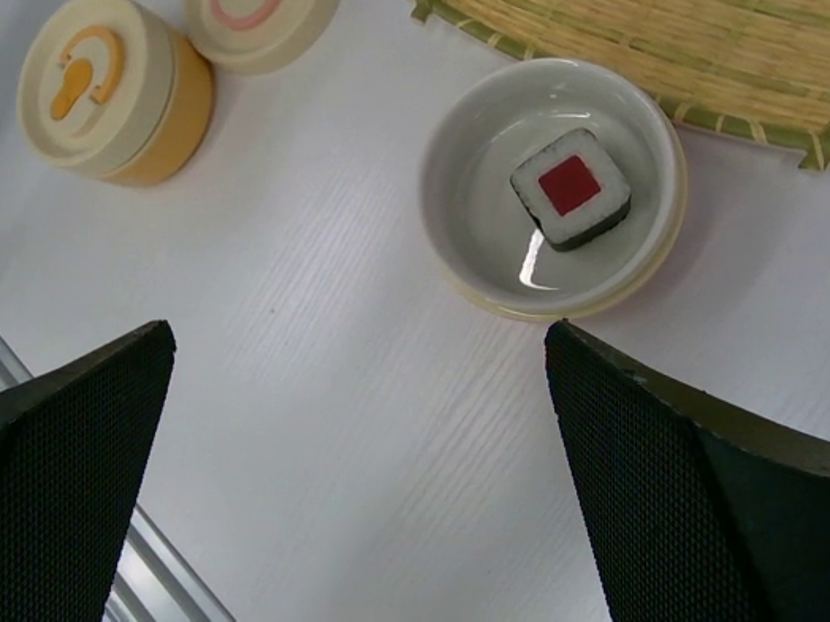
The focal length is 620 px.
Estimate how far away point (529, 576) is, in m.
0.288
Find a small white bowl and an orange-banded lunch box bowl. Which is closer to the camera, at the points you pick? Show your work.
Small white bowl: at (485, 238), depth ≈ 30.8 cm
Orange-banded lunch box bowl: at (114, 87), depth ≈ 37.2 cm
Depths: 30.8 < 37.2
Closer: small white bowl
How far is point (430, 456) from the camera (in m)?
0.318
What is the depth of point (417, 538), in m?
0.314
